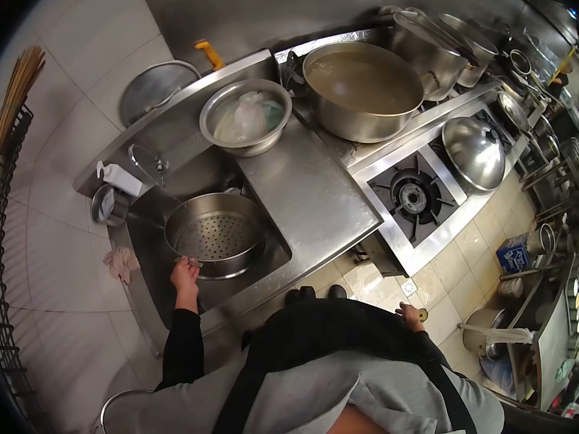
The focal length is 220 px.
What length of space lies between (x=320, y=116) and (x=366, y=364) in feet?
2.296

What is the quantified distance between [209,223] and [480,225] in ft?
6.715

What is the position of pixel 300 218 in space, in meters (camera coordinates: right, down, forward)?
(0.035, 0.004, 0.690)

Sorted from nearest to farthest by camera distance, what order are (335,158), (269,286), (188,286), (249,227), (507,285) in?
(188,286) < (269,286) < (335,158) < (249,227) < (507,285)

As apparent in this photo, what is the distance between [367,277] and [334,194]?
37.83 inches

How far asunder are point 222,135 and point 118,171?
16.25 inches

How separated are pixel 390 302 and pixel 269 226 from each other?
0.996 metres

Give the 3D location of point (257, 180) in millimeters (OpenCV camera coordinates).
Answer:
(-106, -121, 731)

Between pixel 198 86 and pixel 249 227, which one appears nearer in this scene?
pixel 198 86

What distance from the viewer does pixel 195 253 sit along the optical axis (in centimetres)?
85.7

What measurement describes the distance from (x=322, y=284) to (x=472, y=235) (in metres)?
1.315

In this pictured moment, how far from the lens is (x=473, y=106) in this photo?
84.1cm

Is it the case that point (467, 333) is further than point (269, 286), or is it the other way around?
point (467, 333)

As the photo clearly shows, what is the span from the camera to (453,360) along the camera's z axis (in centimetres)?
108.6

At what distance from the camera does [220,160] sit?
990 millimetres

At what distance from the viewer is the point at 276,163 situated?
2.434 feet

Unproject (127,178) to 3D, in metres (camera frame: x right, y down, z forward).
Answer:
(-0.619, -0.148, 0.679)

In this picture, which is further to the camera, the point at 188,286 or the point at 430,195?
the point at 430,195

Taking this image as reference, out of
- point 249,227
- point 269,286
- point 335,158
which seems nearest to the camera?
point 269,286

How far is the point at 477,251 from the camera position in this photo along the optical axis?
1326 mm

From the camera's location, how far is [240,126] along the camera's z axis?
2.193ft

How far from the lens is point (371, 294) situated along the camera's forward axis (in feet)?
4.536

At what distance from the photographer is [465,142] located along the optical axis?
72.4cm
